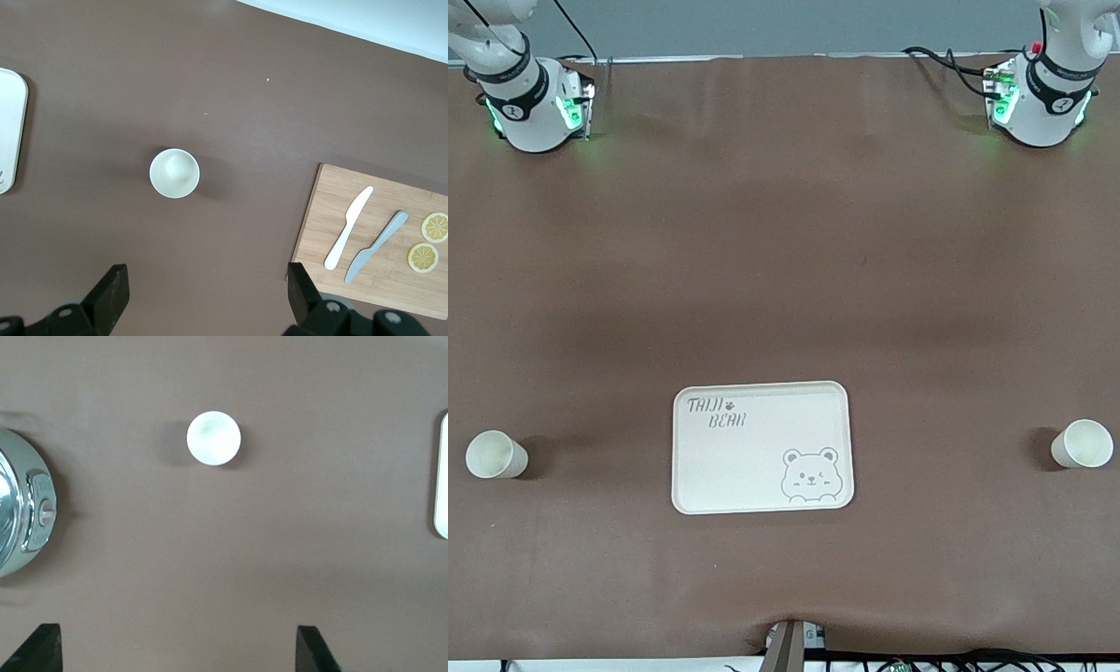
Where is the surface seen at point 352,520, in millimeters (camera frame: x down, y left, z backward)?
(27, -215, -679)

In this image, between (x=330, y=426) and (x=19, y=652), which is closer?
(x=19, y=652)

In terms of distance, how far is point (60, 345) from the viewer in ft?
2.071

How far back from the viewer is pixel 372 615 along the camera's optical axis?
27.26 inches

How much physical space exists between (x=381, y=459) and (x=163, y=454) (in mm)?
362

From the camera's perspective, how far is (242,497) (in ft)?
2.185

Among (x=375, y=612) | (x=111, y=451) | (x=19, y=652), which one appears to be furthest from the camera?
(x=375, y=612)

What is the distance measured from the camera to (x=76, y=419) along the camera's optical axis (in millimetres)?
642

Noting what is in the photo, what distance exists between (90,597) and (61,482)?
0.200 m

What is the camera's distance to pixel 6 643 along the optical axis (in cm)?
66.2

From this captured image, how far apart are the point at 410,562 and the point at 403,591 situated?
0.051 m

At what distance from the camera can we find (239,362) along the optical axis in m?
0.651

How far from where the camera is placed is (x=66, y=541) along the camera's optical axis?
0.655 meters

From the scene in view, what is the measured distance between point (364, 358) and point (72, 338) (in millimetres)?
481

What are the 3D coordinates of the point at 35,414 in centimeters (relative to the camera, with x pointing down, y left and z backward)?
(-14.8, 31.1, -63.7)

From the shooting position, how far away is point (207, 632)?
67.9 centimetres

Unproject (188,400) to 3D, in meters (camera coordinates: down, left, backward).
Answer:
(-0.171, 0.059, -0.650)

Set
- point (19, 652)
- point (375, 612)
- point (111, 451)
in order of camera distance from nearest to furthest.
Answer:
point (19, 652) < point (111, 451) < point (375, 612)

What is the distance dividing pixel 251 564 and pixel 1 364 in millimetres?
530

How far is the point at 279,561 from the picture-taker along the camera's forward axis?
0.677 meters

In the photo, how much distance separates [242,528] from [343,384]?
0.291m

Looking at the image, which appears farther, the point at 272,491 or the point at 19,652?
the point at 272,491

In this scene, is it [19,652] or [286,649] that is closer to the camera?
[19,652]
